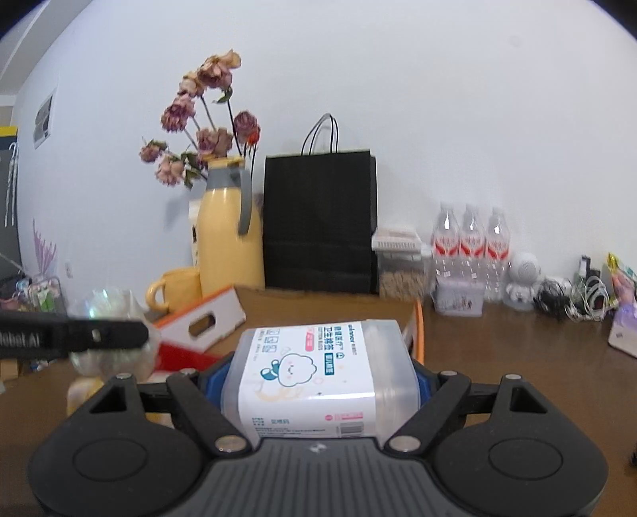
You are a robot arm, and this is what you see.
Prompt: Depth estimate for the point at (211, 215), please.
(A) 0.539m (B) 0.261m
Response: A

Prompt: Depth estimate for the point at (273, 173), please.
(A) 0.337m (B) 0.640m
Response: B

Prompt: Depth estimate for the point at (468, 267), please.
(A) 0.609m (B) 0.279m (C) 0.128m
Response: A

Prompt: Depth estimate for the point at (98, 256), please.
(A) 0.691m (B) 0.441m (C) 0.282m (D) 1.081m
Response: D

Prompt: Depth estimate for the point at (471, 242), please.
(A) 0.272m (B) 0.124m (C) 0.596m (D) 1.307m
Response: C

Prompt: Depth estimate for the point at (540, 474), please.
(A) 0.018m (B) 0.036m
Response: B

